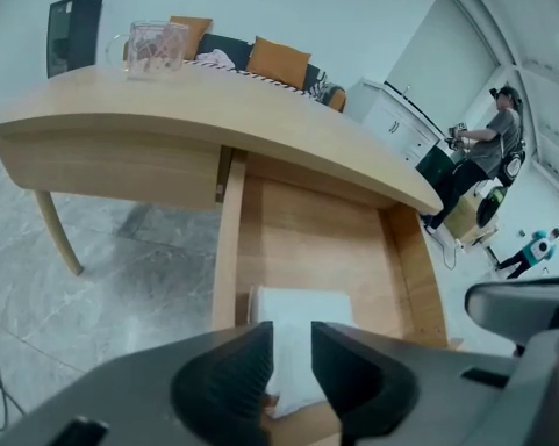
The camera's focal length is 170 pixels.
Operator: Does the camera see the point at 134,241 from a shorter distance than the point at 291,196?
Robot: no
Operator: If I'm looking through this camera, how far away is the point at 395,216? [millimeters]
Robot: 328
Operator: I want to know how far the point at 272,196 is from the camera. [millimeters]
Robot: 261
